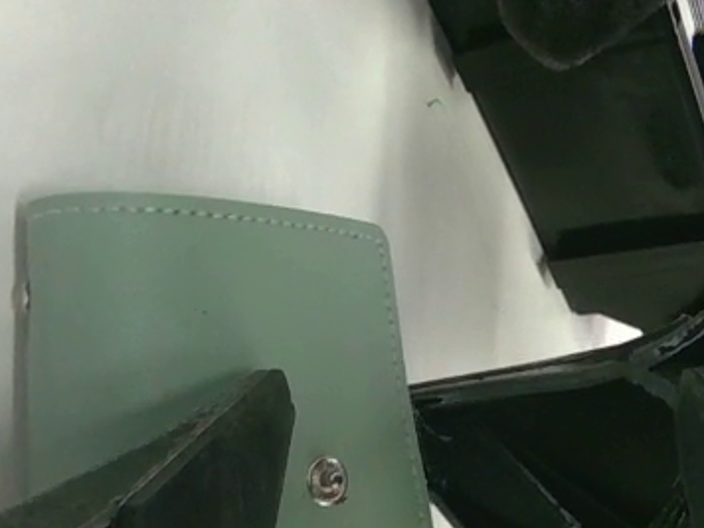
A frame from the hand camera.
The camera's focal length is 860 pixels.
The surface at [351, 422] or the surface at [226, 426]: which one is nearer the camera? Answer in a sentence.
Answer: Between the surface at [226, 426] and the surface at [351, 422], the nearer to the camera turns out to be the surface at [226, 426].
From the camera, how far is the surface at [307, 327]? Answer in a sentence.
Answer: The distance from the camera to the surface at [307, 327] is 16.6 cm.
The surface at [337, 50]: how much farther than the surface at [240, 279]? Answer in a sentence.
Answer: The camera's distance to the surface at [337, 50] is greater than its distance to the surface at [240, 279] by 8.0 cm.
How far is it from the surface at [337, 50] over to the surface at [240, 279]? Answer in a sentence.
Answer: The surface at [337, 50] and the surface at [240, 279] sit about 10.2 cm from each other.
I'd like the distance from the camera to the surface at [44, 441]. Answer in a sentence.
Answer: Along the camera's viewing axis, the surface at [44, 441] is 14.8 cm out.
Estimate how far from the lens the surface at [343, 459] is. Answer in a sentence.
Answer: The distance from the camera to the surface at [343, 459] comes out to 16.7 cm.
